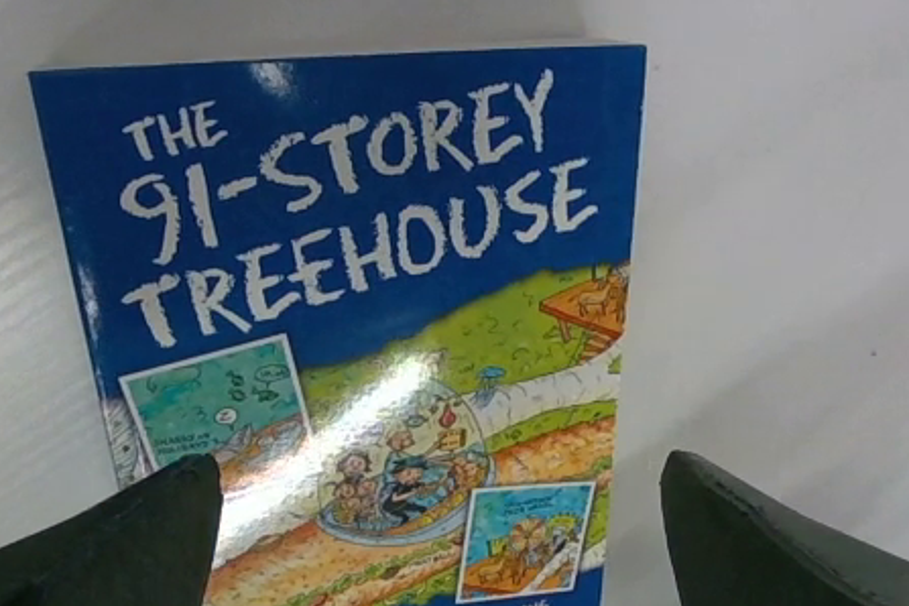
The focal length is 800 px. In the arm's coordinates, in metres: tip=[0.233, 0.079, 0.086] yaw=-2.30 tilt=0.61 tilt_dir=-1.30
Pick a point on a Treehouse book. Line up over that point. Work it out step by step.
Treehouse book: at (352, 271)
Where the gripper would land: (369, 384)
Gap right in the picture ≈ -0.003 m
Gap up in the picture ≈ 0.028 m
Picture right, in the arm's axes = (cos(yaw), sin(yaw)) = (cos(-2.30), sin(-2.30)) = (-0.666, -0.746)
Picture up, in the arm's axes = (-sin(yaw), cos(yaw)) = (0.746, -0.666)
Move = gap right × picture right + gap up × picture up = -0.003 × (-0.666, -0.746) + 0.028 × (0.746, -0.666) = (0.023, -0.016) m
Target = tip + move = (0.233, 0.079) + (0.023, -0.016) = (0.256, 0.063) m
Distance to move = √(0.023² + (-0.016)²) = 0.028 m
Lined up before the move (within 0.02 m)? 0.028 ≥ 0.02, so no
